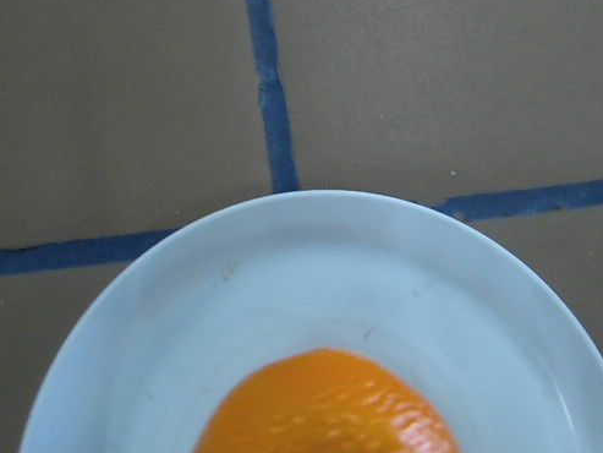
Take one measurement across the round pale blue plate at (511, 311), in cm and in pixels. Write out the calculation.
True span ≈ 16.8 cm
Edge pixels: (66, 342), (591, 342)
Span in pixels = 591 - 66 = 525 px
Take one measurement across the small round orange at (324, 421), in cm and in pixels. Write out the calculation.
True span ≈ 7.5 cm
Edge pixels: (210, 421), (442, 421)
Span in pixels = 442 - 210 = 232 px
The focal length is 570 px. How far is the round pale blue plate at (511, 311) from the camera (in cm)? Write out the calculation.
Depth = focal length · true span / span in pixels = 570 · 16.8 / 525 = 18.2 cm
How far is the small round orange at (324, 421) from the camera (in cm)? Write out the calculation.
Depth = focal length · true span / span in pixels = 570 · 7.5 / 232 = 18.4 cm
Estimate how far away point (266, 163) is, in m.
0.211
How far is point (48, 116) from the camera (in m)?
0.213
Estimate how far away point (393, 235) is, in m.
0.192
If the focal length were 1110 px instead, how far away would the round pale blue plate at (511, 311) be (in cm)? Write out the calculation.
Depth = focal length · true span / span in pixels = 1110 · 16.8 / 525 = 35.5 cm
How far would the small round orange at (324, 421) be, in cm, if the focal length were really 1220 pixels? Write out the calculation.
Depth = focal length · true span / span in pixels = 1220 · 7.5 / 232 = 39.4 cm
